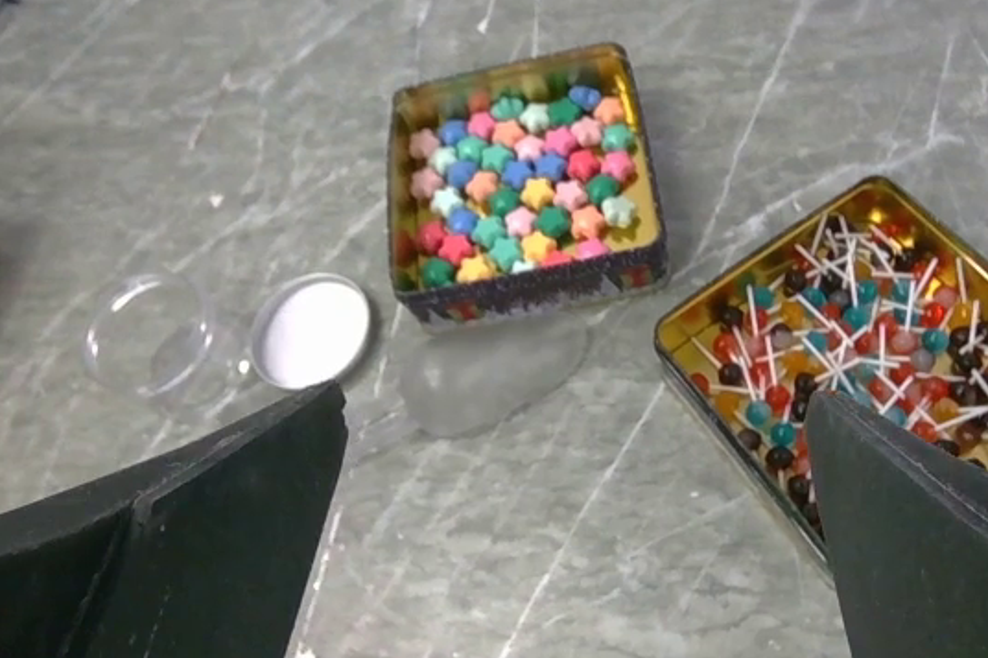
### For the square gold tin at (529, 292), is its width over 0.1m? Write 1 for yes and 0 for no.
1

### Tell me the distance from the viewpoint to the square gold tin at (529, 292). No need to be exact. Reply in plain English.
0.50m.

